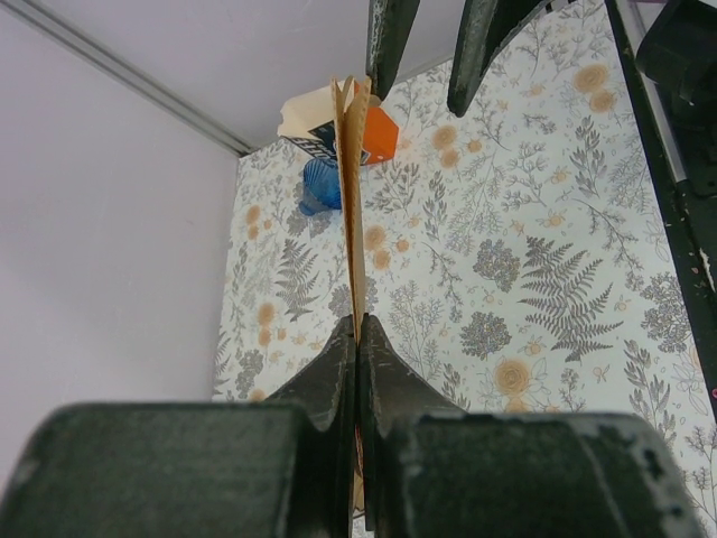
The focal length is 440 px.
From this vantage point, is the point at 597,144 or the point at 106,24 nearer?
the point at 597,144

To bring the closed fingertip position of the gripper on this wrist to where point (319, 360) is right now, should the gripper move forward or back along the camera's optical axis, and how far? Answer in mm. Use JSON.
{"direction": "back", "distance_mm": 46}

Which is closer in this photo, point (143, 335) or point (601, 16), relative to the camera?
point (601, 16)

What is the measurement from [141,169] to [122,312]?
0.256 metres

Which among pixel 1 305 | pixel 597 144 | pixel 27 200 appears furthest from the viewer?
pixel 27 200

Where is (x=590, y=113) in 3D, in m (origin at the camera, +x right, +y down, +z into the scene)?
(0.280, -0.194, 0.540)

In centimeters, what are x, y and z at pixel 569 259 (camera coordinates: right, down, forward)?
(23.6, -1.2, 50.5)

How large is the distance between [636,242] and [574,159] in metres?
0.130

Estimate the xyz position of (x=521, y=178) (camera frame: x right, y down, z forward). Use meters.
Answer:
(0.202, -0.119, 0.567)

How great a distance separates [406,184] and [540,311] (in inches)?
11.04

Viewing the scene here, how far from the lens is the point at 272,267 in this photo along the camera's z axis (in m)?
0.785

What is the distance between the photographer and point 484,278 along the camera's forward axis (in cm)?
55.6

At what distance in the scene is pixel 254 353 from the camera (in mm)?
746

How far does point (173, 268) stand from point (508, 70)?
2.082 ft

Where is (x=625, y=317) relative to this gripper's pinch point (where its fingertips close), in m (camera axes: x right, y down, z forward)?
(0.275, 0.030, 0.307)

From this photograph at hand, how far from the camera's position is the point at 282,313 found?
2.419 feet

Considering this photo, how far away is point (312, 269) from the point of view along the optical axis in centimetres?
72.9

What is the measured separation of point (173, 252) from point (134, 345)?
0.585 feet

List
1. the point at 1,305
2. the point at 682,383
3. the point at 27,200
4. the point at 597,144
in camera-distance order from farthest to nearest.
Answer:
the point at 27,200, the point at 1,305, the point at 597,144, the point at 682,383

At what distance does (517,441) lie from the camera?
0.104 ft

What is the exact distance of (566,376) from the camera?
472 mm

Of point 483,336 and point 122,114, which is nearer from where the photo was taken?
point 483,336

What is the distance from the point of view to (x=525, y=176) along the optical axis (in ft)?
1.851

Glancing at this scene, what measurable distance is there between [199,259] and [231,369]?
0.218m

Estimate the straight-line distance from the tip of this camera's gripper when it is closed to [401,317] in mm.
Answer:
463

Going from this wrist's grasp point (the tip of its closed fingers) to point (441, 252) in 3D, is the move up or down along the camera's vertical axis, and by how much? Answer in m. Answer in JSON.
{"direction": "up", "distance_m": 0.044}

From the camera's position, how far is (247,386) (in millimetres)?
734
